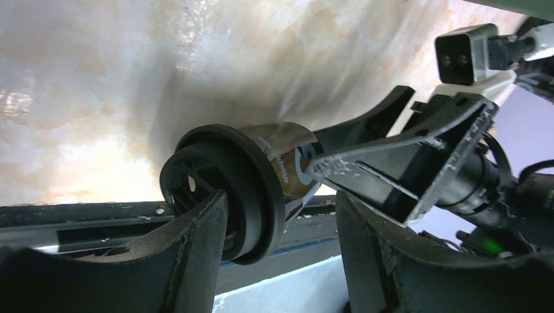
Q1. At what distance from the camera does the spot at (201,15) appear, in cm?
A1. 16.2 cm or so.

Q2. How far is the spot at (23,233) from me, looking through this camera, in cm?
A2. The spot at (23,233) sits about 17.8 cm away.

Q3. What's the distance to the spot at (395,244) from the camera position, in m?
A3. It's roughly 0.076 m from the lens.

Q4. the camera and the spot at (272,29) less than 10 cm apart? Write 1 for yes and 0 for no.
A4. 0

